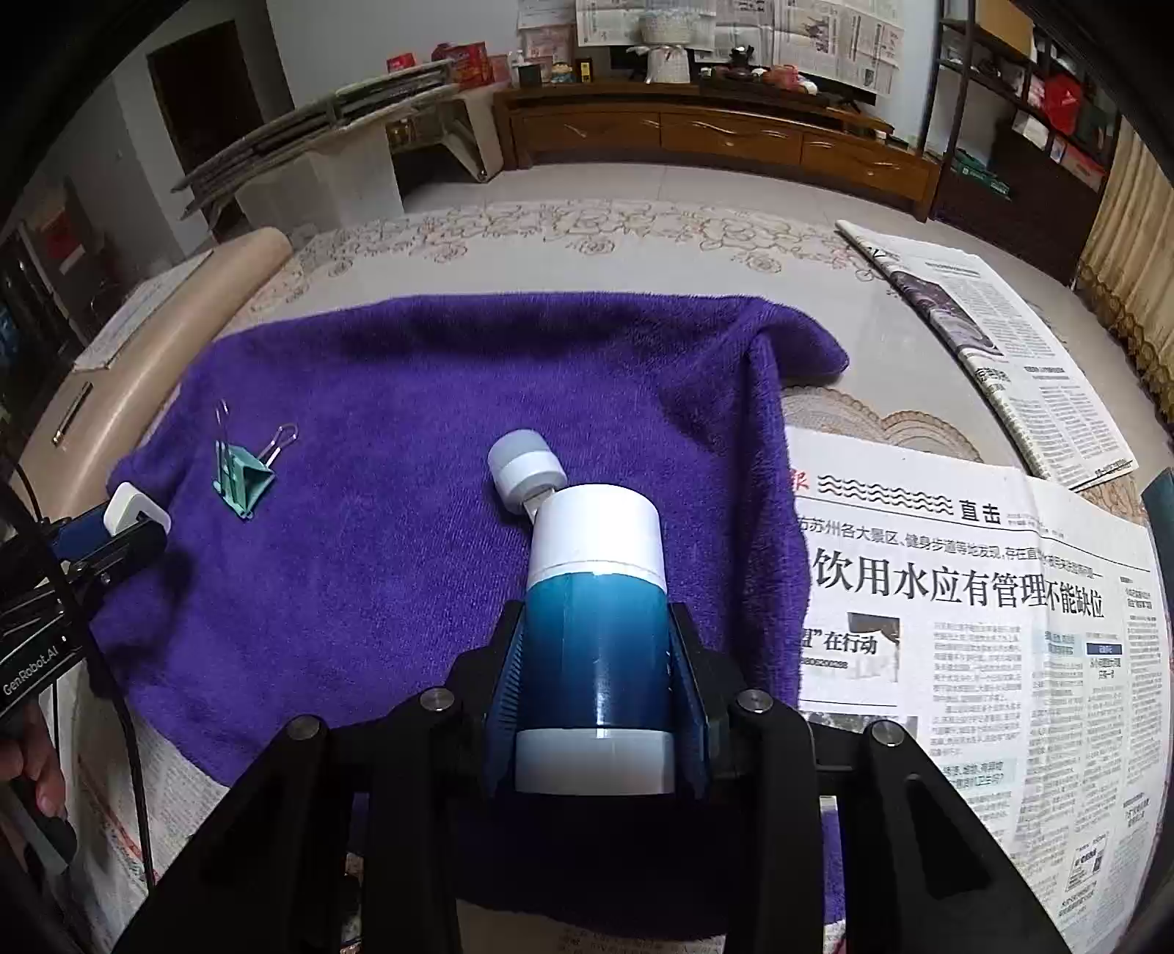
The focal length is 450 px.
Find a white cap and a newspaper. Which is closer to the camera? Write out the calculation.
White cap: pixel (593, 528), depth ≈ 10.3 cm
Newspaper: pixel (927, 548), depth ≈ 14.4 cm
Depths: 10.3 < 14.4
Answer: white cap
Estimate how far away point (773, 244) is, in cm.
27.2
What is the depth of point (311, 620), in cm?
14.4
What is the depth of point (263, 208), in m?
0.980
